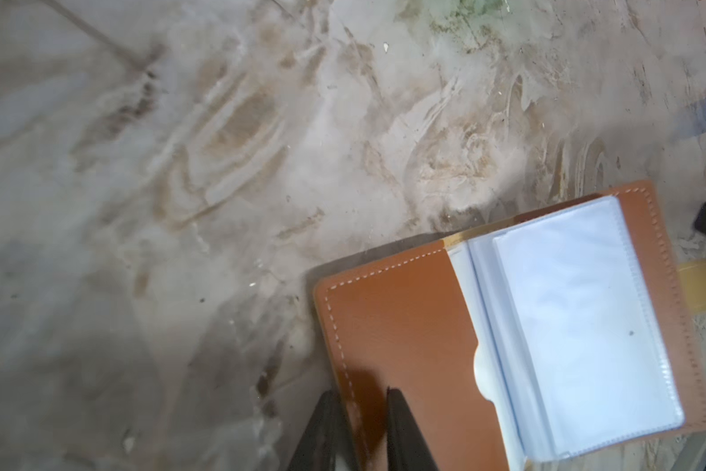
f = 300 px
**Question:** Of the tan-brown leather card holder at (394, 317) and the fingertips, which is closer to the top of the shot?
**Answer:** the tan-brown leather card holder at (394, 317)

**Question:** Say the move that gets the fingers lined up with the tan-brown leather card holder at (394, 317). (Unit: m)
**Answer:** right 0.011 metres / up 0.017 metres

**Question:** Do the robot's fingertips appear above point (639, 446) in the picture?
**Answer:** yes

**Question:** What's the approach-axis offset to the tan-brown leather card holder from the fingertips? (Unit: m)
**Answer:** 0.019 metres

